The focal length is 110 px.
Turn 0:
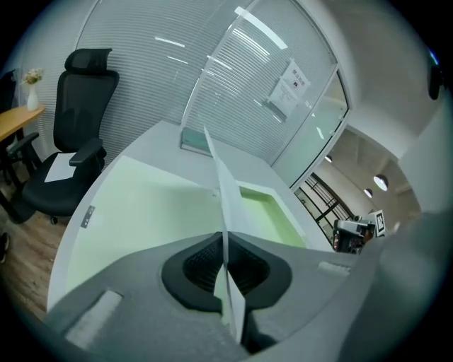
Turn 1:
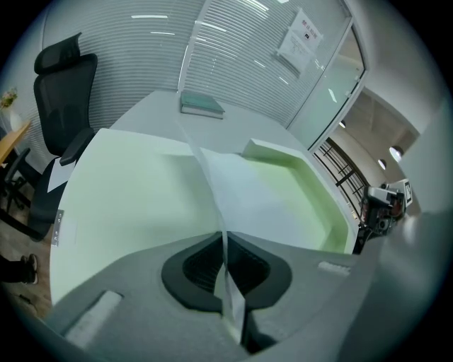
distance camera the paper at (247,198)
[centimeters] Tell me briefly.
That's 18.9cm.
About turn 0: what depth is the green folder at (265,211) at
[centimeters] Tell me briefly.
I'd say 38.5cm.
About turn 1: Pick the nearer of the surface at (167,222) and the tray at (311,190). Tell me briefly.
The surface at (167,222) is nearer the lens.
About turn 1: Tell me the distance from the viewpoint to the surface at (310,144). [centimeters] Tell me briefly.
Approximately 143.1cm.
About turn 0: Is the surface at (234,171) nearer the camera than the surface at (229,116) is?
yes
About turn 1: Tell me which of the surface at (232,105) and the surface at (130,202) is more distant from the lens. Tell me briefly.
The surface at (232,105) is farther.
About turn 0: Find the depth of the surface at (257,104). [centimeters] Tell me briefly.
Approximately 77.9cm.
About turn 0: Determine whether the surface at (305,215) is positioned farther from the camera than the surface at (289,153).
no
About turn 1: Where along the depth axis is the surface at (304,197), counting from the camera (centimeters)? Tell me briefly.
25.9cm.
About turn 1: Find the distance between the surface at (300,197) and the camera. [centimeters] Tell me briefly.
I'd say 25.1cm.
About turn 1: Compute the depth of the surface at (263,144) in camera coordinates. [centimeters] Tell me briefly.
About 24.3cm.
